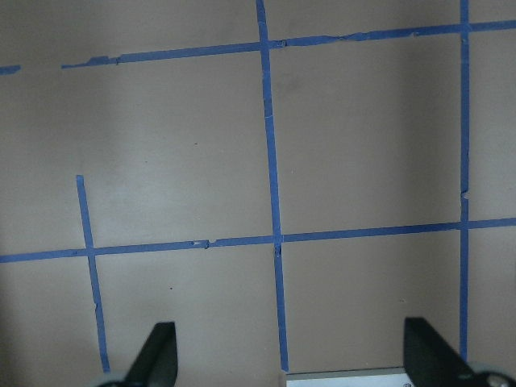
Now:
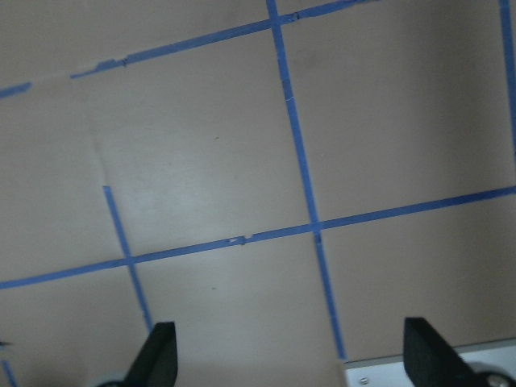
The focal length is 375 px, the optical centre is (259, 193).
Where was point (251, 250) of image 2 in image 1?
[214, 254]
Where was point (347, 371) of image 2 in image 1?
[288, 382]
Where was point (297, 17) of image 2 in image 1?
[285, 44]
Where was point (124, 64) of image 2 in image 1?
[117, 63]
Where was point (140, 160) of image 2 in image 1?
[118, 155]
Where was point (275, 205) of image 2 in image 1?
[242, 214]
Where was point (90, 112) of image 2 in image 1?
[76, 102]
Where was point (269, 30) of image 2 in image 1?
[258, 52]
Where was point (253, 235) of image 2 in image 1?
[217, 240]
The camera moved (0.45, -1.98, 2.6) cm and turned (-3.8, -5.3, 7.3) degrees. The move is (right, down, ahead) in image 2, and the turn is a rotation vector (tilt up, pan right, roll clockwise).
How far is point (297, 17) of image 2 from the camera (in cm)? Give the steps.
Match in image 1: (285, 44)
Lens distortion: small
With the camera's turn undone = (285, 44) rotated by (3.8, 5.3, -7.3) degrees = (300, 9)
Shift in y = 9 - 17 = -8 px, too small to triangulate
Estimated depth: about 41.0 cm
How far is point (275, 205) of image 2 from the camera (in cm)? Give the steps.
Match in image 1: (242, 214)
Lens distortion: small
With the camera's turn undone = (242, 214) rotated by (3.8, 5.3, -7.3) degrees = (278, 189)
Shift in y = 189 - 205 = -16 px
Pixels from centre = 189 - 193 = -4 px
Depth = (focal length * move down - pixels from centre * move ahead) / shift = (375 * (-1.98) - (-4) * 2.6) / (-16) = (-742.5 - (-10.4)) / (-16) = -732.1 / (-16) = 45.8 cm
